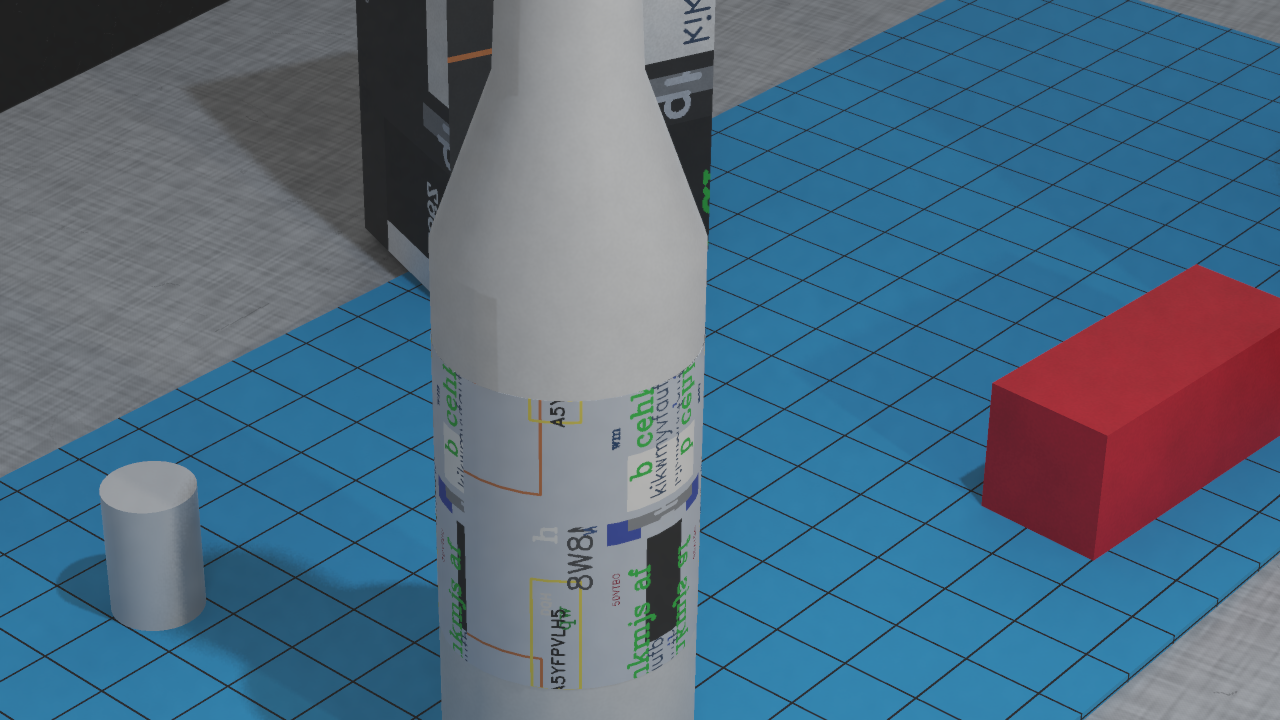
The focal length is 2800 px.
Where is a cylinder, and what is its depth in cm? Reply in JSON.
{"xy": [153, 545], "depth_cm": 69.7}
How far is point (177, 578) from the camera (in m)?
0.704
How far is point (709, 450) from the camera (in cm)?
78.8
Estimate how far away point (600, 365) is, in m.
0.584
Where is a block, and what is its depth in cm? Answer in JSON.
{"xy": [1135, 412], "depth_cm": 73.3}
